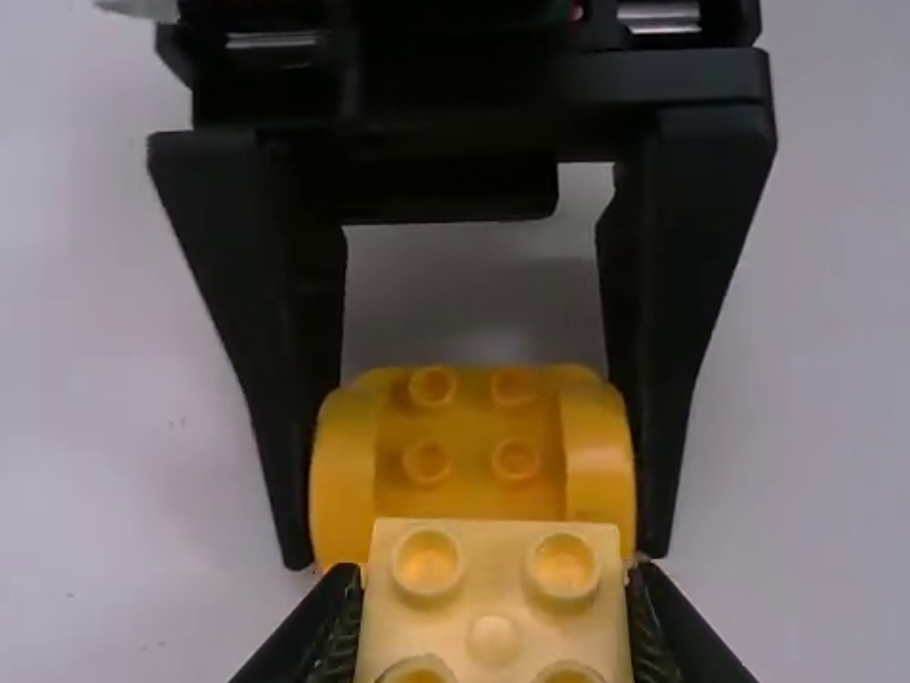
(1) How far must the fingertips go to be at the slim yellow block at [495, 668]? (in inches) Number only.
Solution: 0.3
